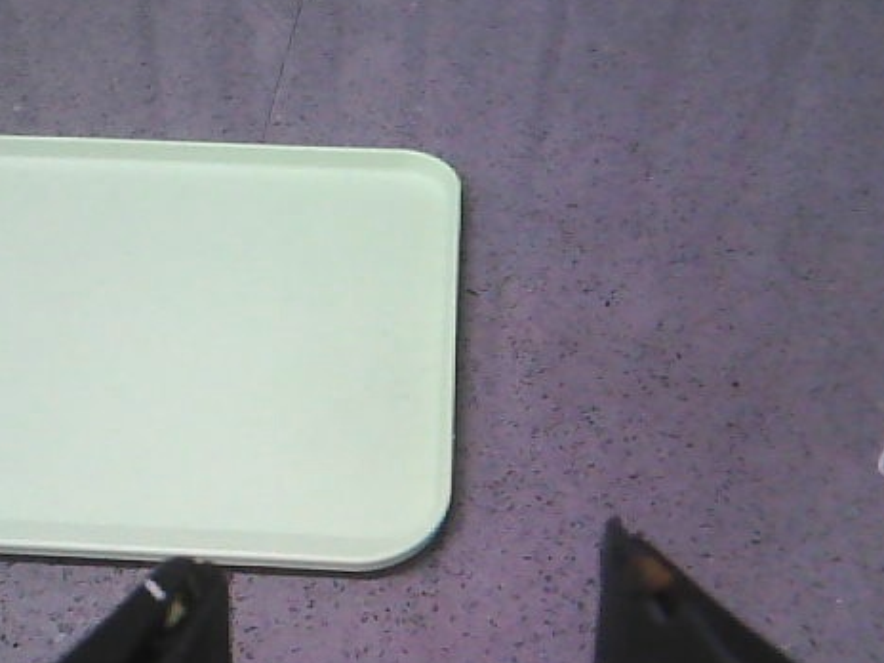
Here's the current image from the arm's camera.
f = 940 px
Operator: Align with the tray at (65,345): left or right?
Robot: left
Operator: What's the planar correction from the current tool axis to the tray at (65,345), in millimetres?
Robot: 148 left, 69 down
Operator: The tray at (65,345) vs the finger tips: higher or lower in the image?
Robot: higher
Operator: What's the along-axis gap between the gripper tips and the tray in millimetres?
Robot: 292
